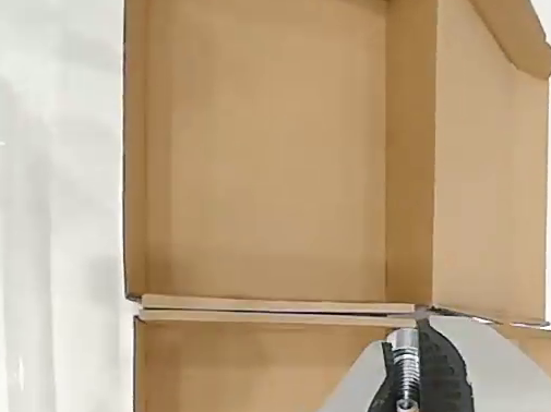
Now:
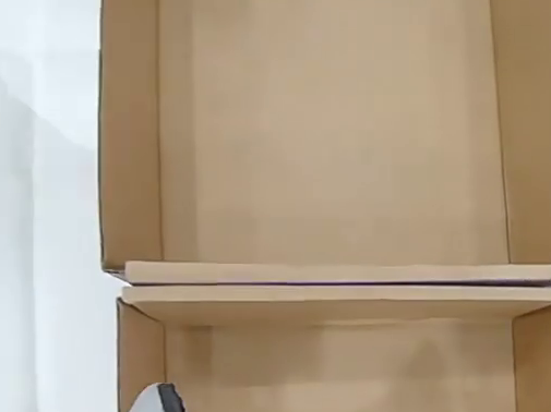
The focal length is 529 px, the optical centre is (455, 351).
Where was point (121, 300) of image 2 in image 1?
[137, 317]
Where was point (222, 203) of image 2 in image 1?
[188, 241]
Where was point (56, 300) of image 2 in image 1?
[67, 303]
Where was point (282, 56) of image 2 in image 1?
[235, 136]
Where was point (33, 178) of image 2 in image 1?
[50, 215]
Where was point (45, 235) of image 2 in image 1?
[59, 257]
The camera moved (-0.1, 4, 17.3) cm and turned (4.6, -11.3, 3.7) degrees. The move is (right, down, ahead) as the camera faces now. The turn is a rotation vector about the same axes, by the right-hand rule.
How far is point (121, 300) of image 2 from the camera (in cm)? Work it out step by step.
In image 1: (137, 317)
Lens distortion: small
Corrected for the turn = (137, 317) rotated by (-4.6, 11.3, -3.7) degrees = (266, 376)
Disparity in x = 266 - 121 = 145 px
Pixels from centre = 266 - 455 = -189 px
Depth = (focal length * move right - pixels from centre * move ahead) / disparity = (529 * (-0.1) - (-189) * 17.3) / 145 = (-52.9 - (-3269.7)) / 145 = 3216.8 / 145 = 22.2 cm
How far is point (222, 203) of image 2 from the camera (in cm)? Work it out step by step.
In image 1: (188, 241)
Lens distortion: small
Corrected for the turn = (188, 241) rotated by (-4.6, 11.3, -3.7) degrees = (306, 304)
Disparity in y = 304 - 203 = 101 px
Pixels from centre = 304 - 351 = -47 px
Depth = (focal length * move down - pixels from centre * move ahead) / disparity = (529 * 4 - (-47) * 17.3) / 101 = (2116 - (-813.1)) / 101 = 2929.1 / 101 = 29.0 cm
